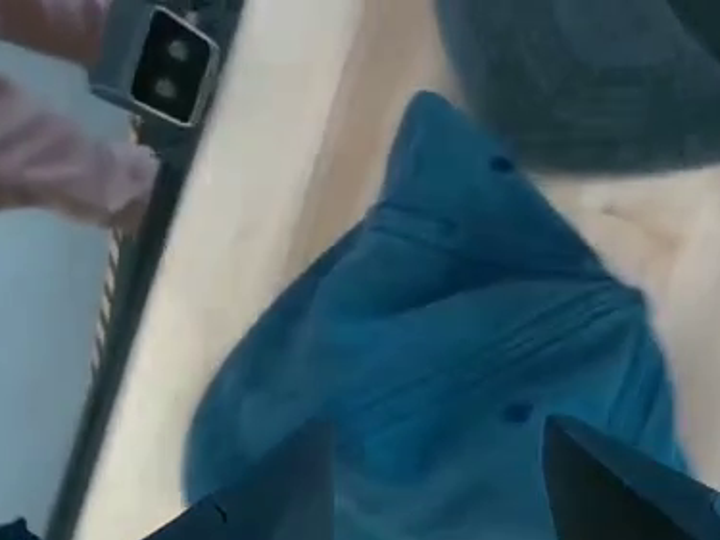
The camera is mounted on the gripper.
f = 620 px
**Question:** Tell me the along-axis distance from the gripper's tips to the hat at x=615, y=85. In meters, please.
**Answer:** 0.121

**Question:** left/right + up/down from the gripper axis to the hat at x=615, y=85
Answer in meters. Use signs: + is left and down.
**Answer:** [-0.060, -0.065]

